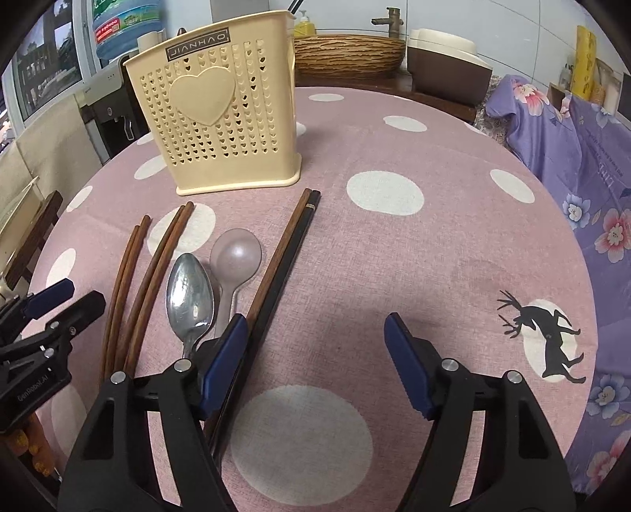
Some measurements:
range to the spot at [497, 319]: 12.3 cm
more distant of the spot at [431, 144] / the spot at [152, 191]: the spot at [431, 144]
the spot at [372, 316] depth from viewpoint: 13.3 cm
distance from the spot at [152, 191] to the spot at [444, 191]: 32.1 cm
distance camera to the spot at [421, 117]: 34.4 cm
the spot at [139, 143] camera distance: 36.7 cm
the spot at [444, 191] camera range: 20.6 cm
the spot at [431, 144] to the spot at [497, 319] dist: 24.2 cm
